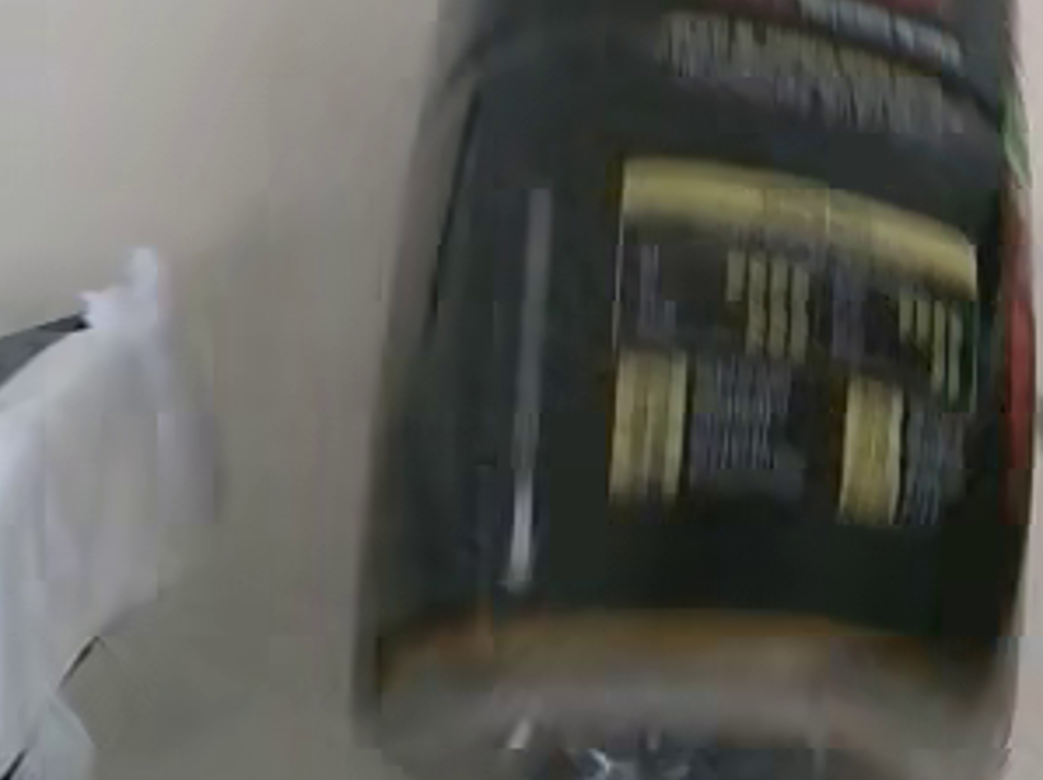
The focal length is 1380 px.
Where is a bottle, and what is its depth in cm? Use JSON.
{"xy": [708, 253], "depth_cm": 10.6}
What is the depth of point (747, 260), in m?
0.107
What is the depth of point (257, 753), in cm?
15.4
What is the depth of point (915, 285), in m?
0.112
